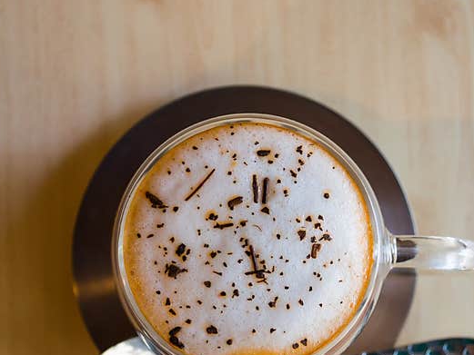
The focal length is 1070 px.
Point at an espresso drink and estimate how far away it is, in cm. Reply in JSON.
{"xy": [248, 246], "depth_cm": 32.6}
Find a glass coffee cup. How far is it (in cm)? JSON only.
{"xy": [371, 290], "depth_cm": 33.6}
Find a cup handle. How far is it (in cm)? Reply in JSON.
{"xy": [438, 253], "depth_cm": 33.8}
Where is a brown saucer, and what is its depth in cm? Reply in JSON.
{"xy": [103, 220], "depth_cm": 37.3}
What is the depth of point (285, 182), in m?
0.331
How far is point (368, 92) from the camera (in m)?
0.393
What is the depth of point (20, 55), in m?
0.393
